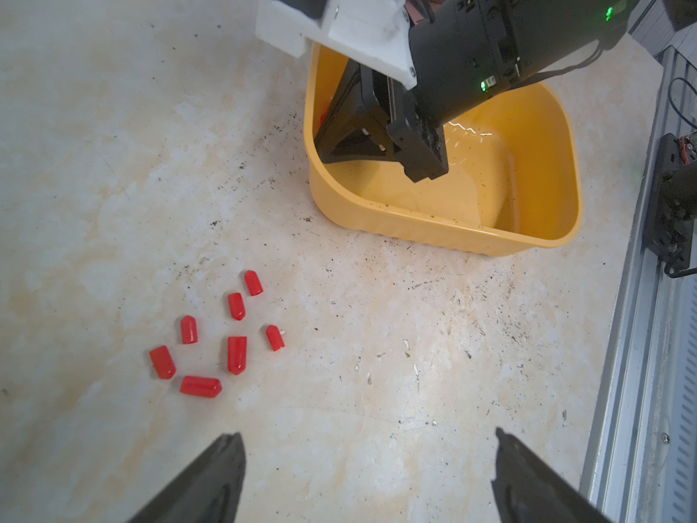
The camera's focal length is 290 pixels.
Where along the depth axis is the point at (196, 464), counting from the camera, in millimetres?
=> ~78 millimetres
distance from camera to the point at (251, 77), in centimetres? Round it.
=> ~27 centimetres
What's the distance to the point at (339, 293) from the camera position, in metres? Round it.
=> ~0.24 metres
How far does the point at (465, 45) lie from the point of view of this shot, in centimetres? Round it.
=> ~15 centimetres
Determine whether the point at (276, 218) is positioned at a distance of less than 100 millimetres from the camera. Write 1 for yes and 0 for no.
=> 0
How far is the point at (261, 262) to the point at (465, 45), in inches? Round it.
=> ~7 inches
